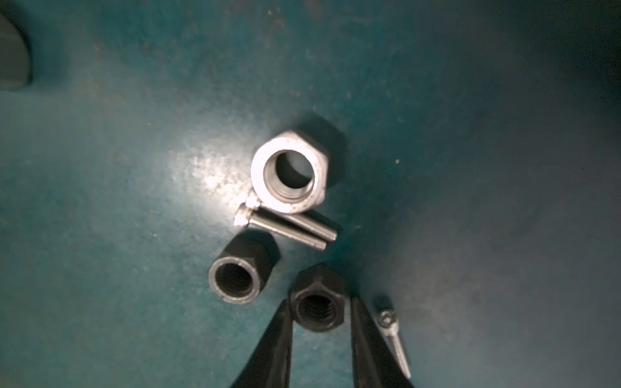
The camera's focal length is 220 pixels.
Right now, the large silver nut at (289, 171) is 5.8 centimetres from the gripper tips.
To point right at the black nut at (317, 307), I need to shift 0.0 centimetres to the right and 0.5 centimetres up.
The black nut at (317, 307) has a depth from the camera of 9.0 centimetres.
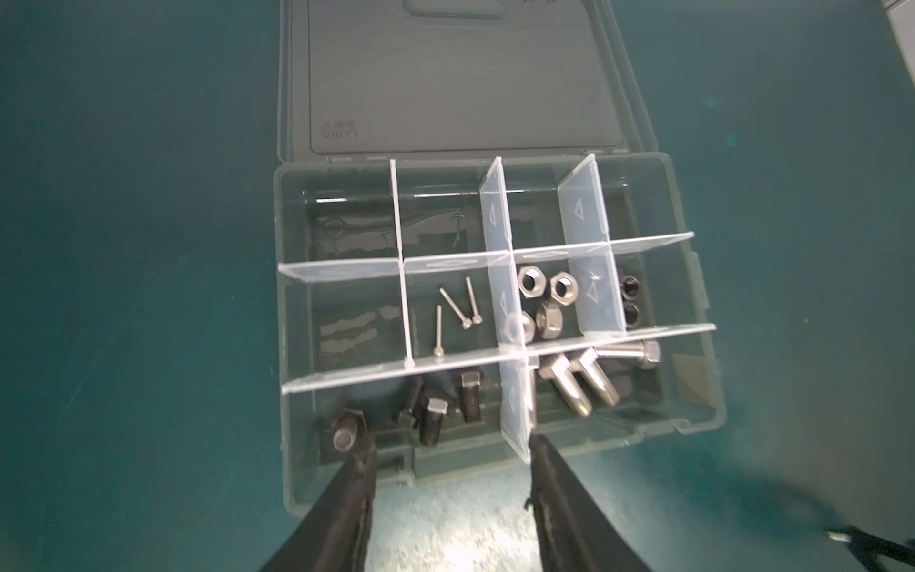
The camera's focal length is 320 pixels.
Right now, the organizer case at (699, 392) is 24.3 centimetres from the gripper tips.
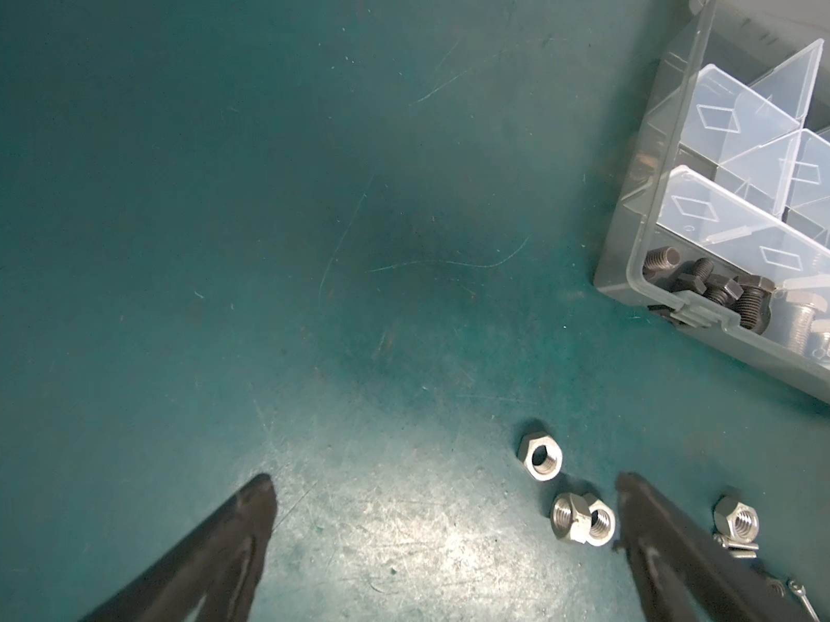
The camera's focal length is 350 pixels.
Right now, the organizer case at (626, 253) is 17.7 centimetres from the gripper tips.
